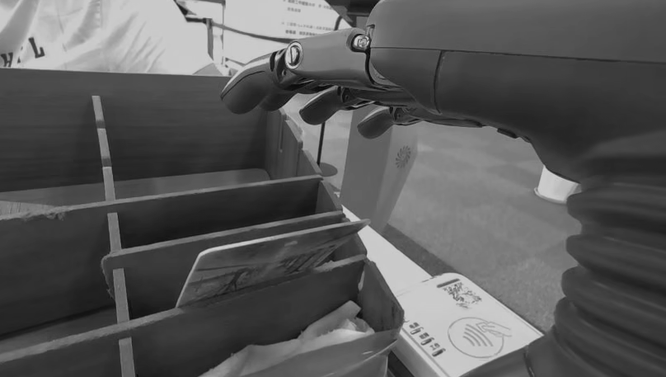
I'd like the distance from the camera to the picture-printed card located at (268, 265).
approx. 119 mm
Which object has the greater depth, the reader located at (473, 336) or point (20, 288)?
the reader located at (473, 336)
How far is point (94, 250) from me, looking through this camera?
approx. 145 mm
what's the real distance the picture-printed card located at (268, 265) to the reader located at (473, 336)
approx. 135 mm
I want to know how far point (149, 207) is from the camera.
approx. 151 mm
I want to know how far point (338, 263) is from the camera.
approx. 158 mm
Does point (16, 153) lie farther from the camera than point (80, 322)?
yes
